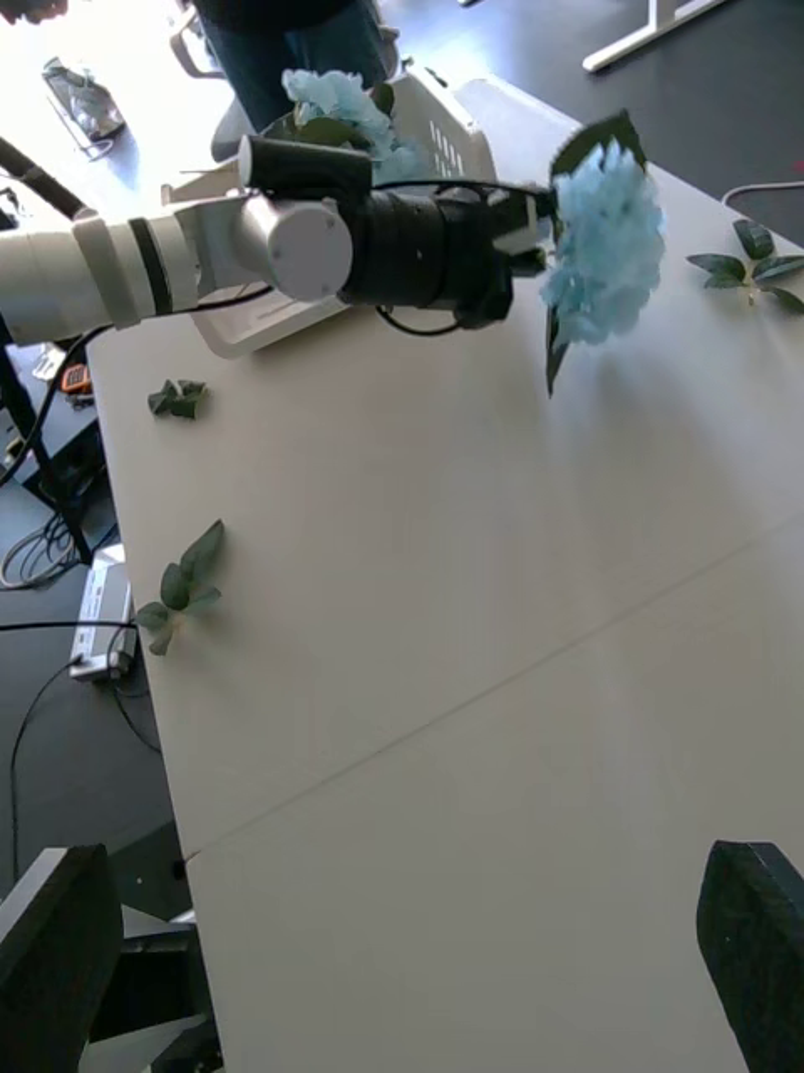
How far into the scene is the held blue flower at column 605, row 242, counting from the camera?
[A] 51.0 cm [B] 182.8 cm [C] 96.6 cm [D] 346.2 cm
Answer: A
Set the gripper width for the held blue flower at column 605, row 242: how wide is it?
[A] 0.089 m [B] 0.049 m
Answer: A
